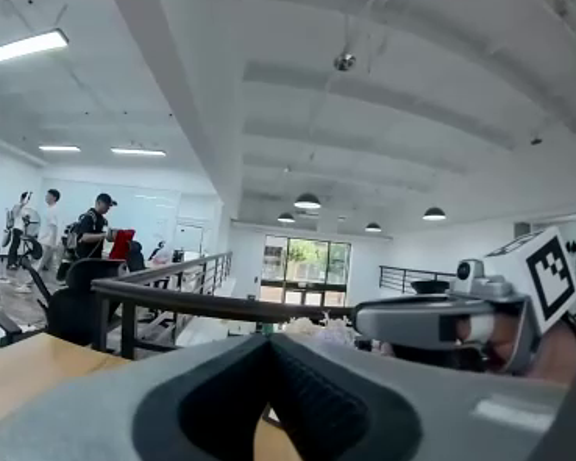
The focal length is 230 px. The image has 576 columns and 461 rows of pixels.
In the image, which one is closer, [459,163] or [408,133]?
[408,133]

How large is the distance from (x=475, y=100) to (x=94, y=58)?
6093 millimetres

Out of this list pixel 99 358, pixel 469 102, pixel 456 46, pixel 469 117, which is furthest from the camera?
pixel 469 117

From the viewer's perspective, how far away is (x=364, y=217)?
6818 millimetres

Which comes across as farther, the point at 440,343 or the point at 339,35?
the point at 339,35

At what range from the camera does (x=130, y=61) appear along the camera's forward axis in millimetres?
2596

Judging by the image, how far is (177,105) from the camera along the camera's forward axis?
1459mm

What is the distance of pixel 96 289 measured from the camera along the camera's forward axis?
79.2cm

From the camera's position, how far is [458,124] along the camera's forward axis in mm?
3714

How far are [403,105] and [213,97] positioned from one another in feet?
10.528

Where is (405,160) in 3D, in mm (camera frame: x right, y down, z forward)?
(2715, -1601, 5062)

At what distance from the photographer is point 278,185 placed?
6.319 meters

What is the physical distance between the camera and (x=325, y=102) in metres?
3.665

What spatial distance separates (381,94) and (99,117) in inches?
224.15

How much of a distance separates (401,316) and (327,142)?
5.081 m

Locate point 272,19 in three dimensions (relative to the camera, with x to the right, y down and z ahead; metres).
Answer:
(-0.137, -2.440, 2.165)

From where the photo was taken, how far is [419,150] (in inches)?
192.37

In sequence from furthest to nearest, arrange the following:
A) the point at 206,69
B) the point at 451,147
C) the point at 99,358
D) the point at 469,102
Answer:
the point at 451,147, the point at 469,102, the point at 206,69, the point at 99,358

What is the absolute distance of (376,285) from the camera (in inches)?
259.52

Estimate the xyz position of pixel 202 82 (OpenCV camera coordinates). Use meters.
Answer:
(-0.613, -1.088, 1.475)

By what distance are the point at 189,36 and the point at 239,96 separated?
9.385ft

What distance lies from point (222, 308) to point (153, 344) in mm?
339
